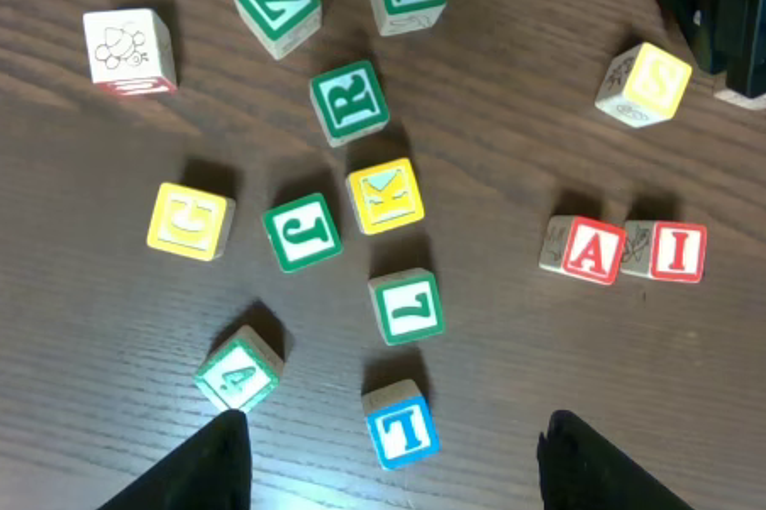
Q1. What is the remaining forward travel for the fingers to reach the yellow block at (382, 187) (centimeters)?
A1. approx. 17.4 centimeters

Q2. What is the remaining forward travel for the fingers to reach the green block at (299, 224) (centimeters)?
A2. approx. 16.2 centimeters

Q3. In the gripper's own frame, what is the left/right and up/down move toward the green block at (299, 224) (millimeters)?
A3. left: 42 millimeters; down: 30 millimeters

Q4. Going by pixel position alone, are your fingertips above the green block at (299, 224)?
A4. no

